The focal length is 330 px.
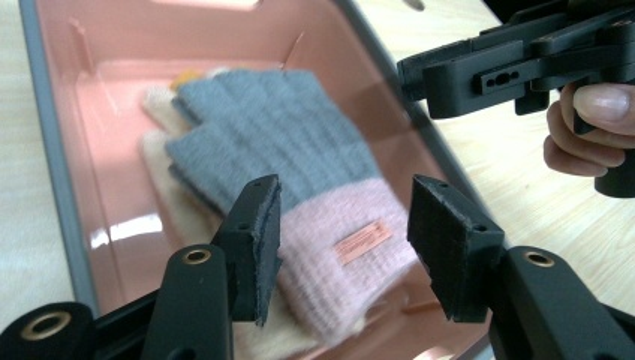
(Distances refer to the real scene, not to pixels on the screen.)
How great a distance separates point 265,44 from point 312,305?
0.223 metres

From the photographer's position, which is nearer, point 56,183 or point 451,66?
point 56,183

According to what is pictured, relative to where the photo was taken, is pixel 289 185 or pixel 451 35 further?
pixel 451 35

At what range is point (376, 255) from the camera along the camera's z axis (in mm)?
150

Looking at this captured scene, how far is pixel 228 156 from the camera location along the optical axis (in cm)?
15.8

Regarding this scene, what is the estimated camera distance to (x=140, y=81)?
233mm

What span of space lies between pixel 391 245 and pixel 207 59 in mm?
211

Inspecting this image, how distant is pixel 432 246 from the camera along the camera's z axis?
0.088m

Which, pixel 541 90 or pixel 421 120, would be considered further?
pixel 421 120

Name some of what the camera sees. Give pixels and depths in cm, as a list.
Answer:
- pink cuff (342, 242): 14.9 cm

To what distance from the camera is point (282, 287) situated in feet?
0.479

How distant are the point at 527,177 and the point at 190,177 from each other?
0.409 meters

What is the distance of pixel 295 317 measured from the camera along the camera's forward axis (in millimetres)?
151

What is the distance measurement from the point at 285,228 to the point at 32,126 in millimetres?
173

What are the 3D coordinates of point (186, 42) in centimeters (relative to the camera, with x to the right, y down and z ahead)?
(-9.9, -10.4, 24.4)

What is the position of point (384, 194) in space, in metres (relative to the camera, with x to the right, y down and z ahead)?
(0.036, 0.008, 0.178)

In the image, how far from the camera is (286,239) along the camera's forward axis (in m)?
0.146

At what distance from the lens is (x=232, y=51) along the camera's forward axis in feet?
0.890
